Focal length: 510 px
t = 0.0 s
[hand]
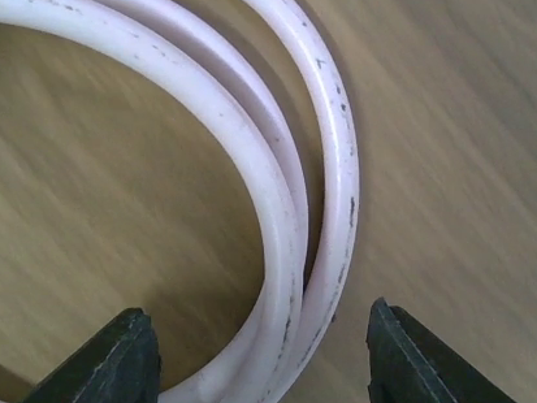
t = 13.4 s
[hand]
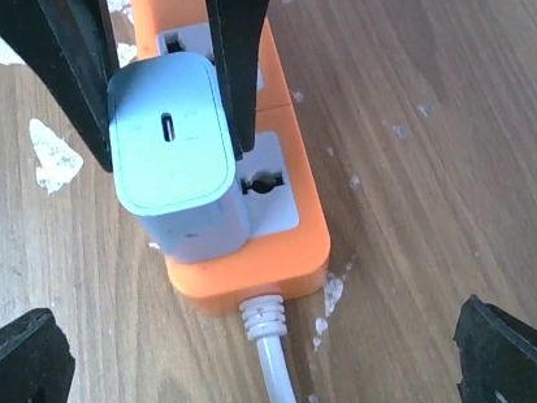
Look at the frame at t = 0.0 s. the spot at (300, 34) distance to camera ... 0.10 meters.
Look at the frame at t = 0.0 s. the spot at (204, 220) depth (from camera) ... 0.10 meters.
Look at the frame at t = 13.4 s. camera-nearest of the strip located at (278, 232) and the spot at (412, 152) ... The strip located at (278, 232).
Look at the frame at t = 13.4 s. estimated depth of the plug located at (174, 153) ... 0.12 meters.
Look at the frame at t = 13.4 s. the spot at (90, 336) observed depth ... 0.17 meters.
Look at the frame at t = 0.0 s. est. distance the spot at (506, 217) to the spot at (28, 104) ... 0.11 meters.
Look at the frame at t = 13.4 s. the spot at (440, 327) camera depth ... 0.17 meters.
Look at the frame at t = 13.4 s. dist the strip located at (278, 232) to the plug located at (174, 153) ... 0.05 meters.
